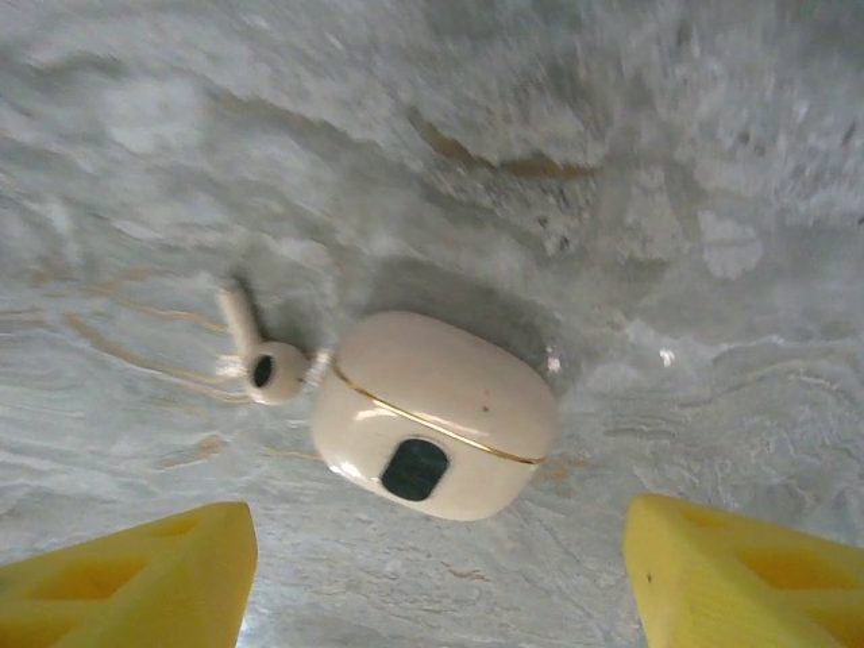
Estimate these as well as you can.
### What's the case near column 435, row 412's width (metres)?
0.050 m.

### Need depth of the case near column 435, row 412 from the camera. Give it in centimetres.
10.9 cm.

